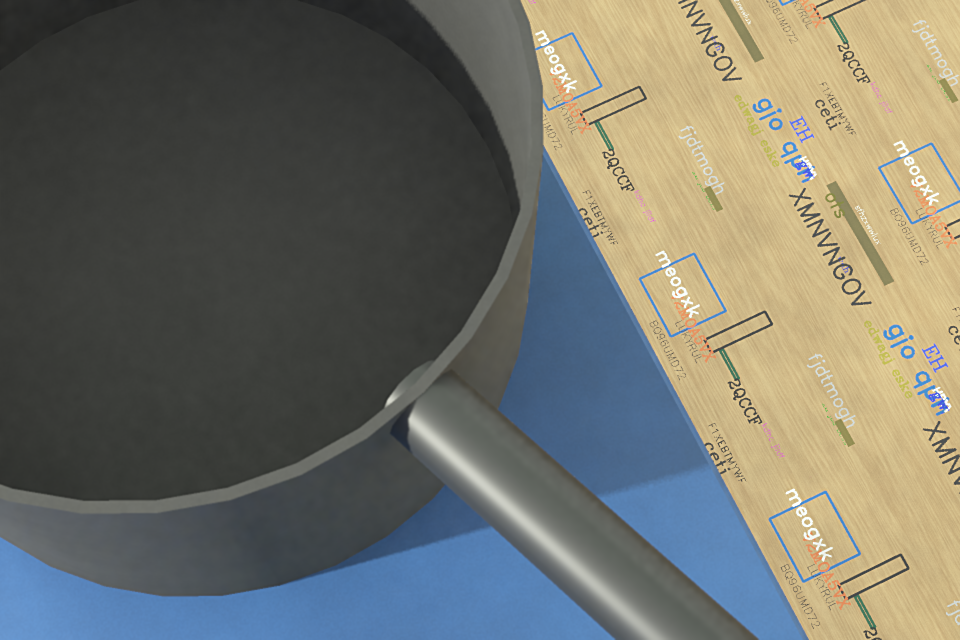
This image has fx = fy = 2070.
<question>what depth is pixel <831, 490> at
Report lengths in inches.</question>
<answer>49.3 in</answer>
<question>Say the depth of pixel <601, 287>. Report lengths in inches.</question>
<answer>24.3 in</answer>
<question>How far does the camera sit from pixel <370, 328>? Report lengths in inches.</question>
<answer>24.0 in</answer>
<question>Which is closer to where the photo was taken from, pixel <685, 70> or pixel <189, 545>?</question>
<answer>Pixel <189, 545></answer>
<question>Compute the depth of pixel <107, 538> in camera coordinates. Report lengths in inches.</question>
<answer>20.0 in</answer>
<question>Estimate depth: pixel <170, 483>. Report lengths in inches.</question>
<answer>23.5 in</answer>
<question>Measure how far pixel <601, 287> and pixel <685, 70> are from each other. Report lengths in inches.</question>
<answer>29.4 in</answer>
